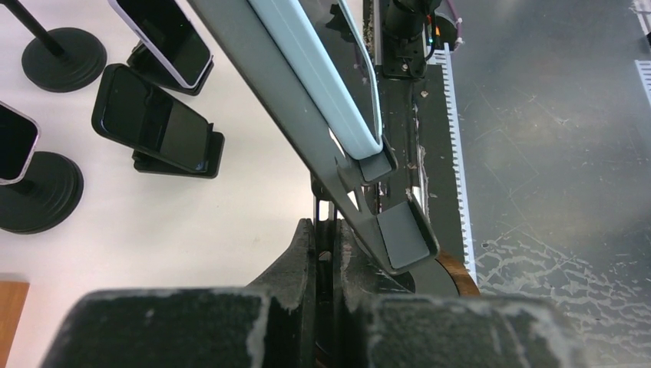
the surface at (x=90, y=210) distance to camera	0.435 m.
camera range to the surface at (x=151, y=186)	0.451 m.
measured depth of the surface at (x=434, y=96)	0.527 m.
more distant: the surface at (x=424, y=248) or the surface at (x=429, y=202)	The surface at (x=429, y=202).
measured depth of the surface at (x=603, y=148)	0.516 m.
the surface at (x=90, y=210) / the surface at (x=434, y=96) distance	0.521 m.
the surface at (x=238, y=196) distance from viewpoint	0.454 m.
